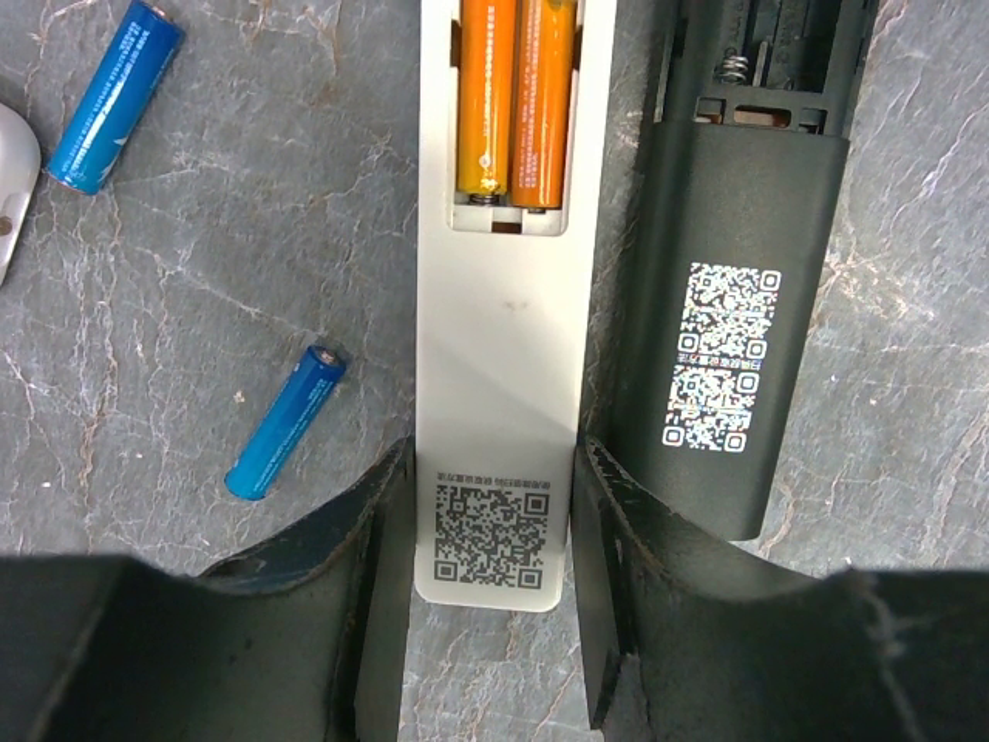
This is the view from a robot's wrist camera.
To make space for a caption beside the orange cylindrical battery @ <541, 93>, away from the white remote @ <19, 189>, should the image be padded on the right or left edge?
right
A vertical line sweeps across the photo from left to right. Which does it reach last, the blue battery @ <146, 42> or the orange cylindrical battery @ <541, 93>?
the orange cylindrical battery
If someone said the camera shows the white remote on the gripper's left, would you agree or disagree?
agree
